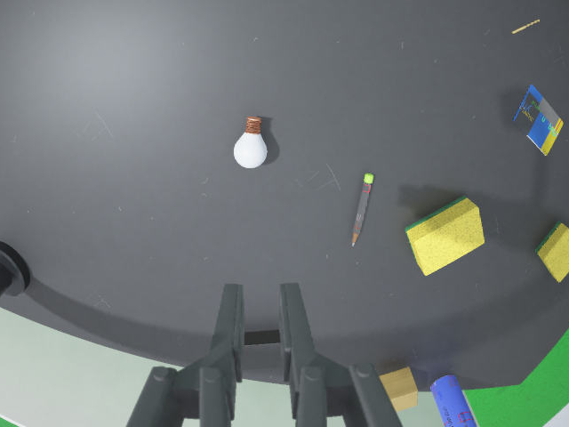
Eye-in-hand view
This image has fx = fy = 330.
### With 32cm more along my pointing direction, would I still be short of the bulb?
no

### How far forward must the end effector still travel before its fingertips draw even with the card?
approximately 20.2cm

### Move the jaws to point at the drill bit: how far each way?
right 29.4cm, then up 17.3cm

### How should I move — left/right, up/down — so the gripper aims at the card?
right 33.8cm, then up 6.8cm

### The sponge @ (x=445, y=235), left of the hand or right of it?
right

### you're the gripper. is the pencil less than 56cm from your fingertips?
yes

### What's the spacing between the jaw tips and the spot at (x=394, y=183)?
approximately 25.4cm

### How far must I translate sideways so my jaws align with the bulb?
left 0.7cm

